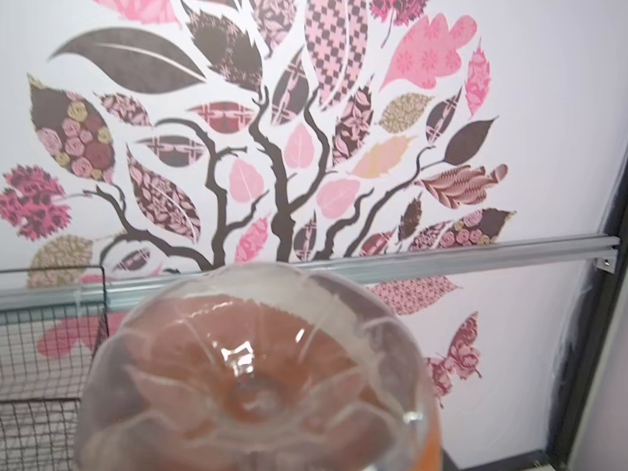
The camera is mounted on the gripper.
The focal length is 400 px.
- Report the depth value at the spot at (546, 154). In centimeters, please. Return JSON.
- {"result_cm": 67.7}
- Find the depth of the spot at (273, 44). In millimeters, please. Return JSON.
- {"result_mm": 465}
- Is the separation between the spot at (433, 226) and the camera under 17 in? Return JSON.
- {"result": false}
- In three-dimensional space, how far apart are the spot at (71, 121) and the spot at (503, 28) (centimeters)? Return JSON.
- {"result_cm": 57.5}
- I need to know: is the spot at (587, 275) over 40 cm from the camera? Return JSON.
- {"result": true}
